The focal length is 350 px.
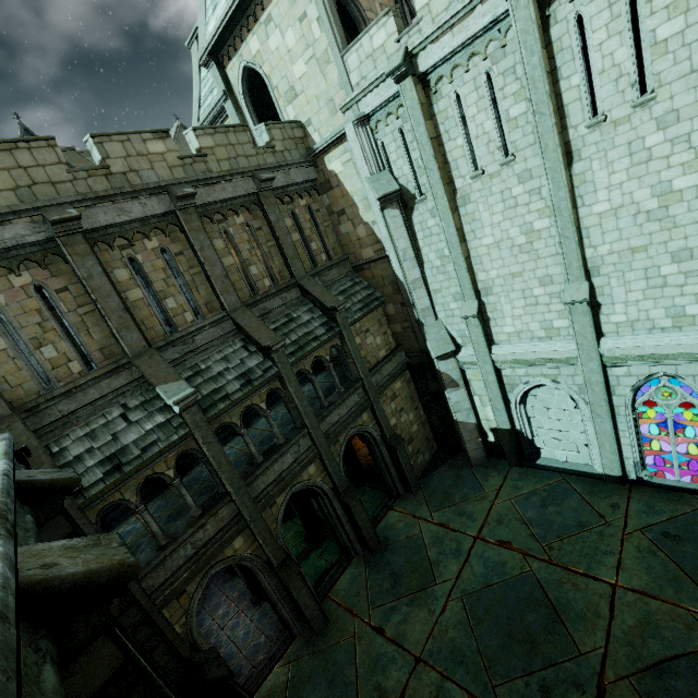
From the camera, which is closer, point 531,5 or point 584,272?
point 531,5

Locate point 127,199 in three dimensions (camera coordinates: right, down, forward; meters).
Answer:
(-6.23, -4.21, 9.80)

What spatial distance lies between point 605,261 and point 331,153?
10.6 m

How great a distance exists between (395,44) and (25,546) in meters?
14.3

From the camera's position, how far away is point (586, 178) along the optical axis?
9625mm

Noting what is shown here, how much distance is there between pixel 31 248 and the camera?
8453 mm

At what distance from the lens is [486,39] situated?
9.59m

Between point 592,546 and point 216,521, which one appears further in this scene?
point 592,546

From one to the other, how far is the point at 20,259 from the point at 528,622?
16.2 meters

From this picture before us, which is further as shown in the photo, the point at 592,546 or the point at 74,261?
the point at 592,546

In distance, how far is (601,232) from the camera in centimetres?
989

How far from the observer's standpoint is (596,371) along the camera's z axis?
1108cm

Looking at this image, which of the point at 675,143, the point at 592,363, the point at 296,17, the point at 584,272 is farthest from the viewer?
the point at 296,17

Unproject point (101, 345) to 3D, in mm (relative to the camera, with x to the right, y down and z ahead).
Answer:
(-6647, -103, 9391)

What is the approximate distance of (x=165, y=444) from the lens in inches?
356

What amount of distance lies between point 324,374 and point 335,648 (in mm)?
11712

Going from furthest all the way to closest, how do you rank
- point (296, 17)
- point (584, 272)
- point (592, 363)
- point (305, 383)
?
point (305, 383) > point (296, 17) > point (592, 363) > point (584, 272)

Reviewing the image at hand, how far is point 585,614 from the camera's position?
9367mm

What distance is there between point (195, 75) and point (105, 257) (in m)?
14.6

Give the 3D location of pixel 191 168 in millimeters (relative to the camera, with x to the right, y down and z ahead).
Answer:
(-5017, -5746, 11109)

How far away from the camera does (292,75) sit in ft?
44.6

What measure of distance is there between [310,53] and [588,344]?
1395 centimetres

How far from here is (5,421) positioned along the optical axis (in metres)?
7.78
